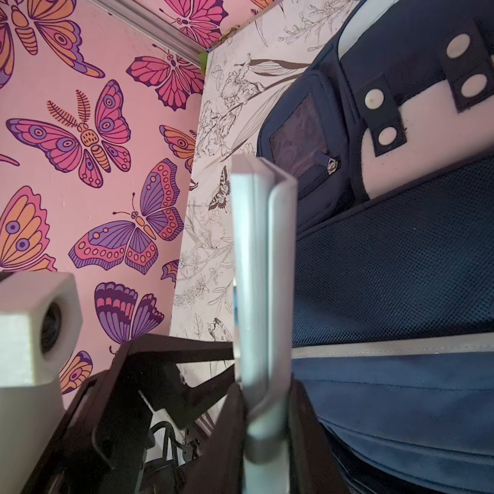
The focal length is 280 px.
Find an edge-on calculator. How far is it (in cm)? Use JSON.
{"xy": [261, 278], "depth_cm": 7.5}
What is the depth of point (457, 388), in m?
0.169
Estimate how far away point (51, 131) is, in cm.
52.4
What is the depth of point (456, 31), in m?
0.199
